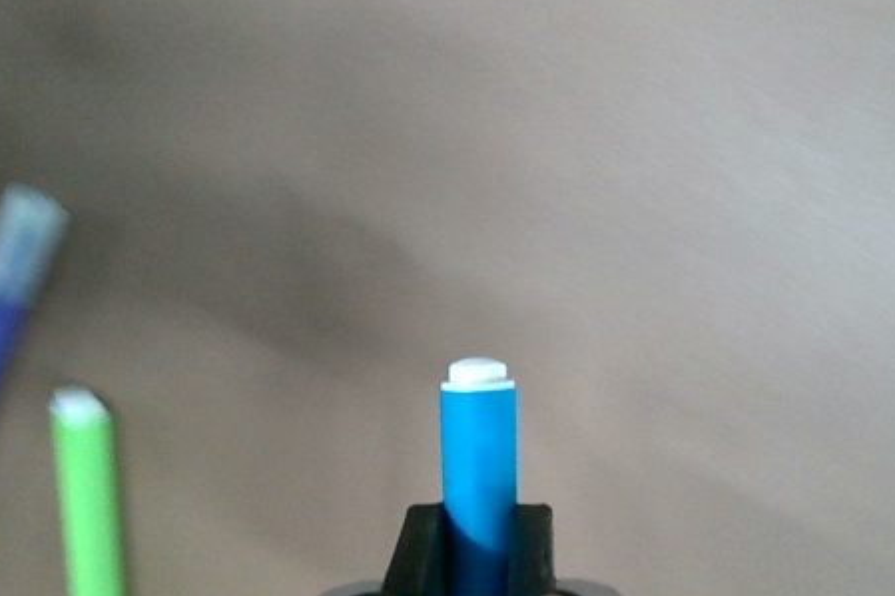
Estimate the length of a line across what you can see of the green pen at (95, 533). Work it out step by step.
Physical span ≈ 2.0 cm
Opposite edges: (62, 536), (120, 531)
Apparent span = √((120 - 62)² + (536 - 531)²) = 58 px
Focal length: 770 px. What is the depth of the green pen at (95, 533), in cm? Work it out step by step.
Depth = focal length × physical span / apparent span = 770 × 2.0 / 58 = 26.6 cm
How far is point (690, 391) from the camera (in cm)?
26.8
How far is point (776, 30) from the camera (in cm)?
24.5
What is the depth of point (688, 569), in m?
0.281
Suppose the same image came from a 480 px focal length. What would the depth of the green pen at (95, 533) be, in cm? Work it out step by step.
Depth = focal length × physical span / apparent span = 480 × 2.0 / 58 = 16.6 cm
